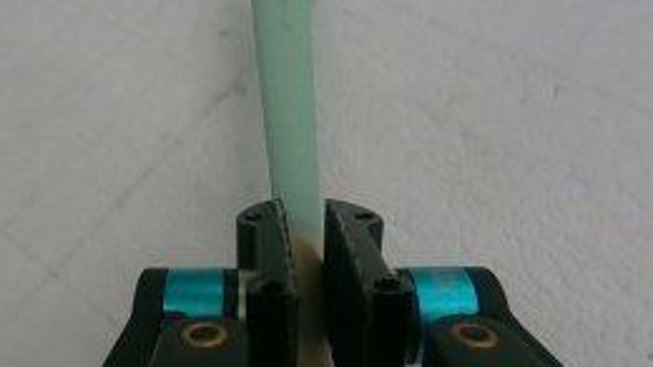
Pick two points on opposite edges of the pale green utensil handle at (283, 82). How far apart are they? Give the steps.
Real span ≈ 1.4 cm
Edges: (262, 84), (312, 81)
Span in pixels = √((312 − 262)² + (84 − 81)²) = 50 px
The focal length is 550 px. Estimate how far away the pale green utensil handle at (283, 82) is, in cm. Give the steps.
Depth = focal length × real span / span in pixels = 550 × 1.4 / 50 = 15.4 cm
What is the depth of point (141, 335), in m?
0.076
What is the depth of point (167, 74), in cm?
16.2
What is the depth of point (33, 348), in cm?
12.4
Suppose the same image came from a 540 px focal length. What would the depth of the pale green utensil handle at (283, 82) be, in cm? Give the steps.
Depth = focal length × real span / span in pixels = 540 × 1.4 / 50 = 15.1 cm
